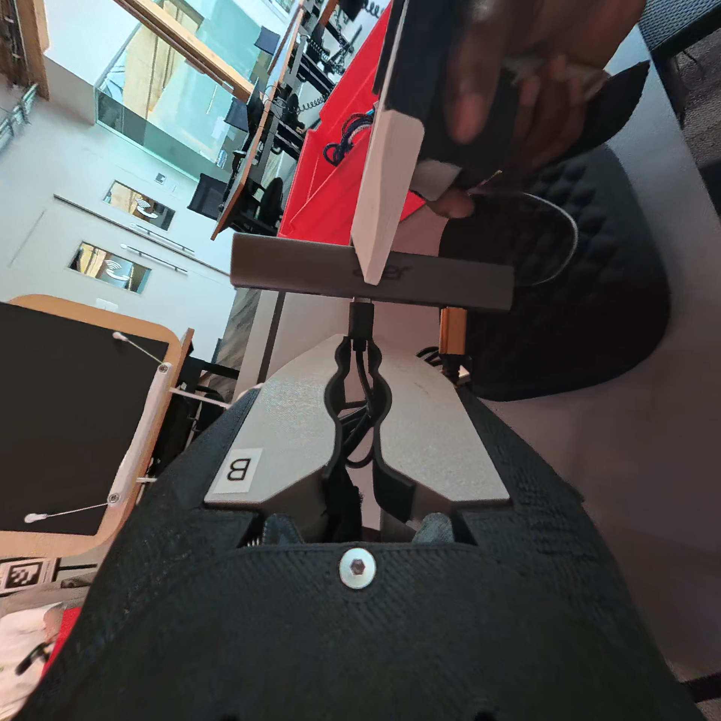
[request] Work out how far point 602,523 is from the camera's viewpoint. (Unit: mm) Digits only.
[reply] 142
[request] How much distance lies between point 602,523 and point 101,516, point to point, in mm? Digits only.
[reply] 560
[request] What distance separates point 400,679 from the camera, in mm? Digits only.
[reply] 38
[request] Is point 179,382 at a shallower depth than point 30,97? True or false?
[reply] true
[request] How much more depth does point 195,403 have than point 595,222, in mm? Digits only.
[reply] 1522
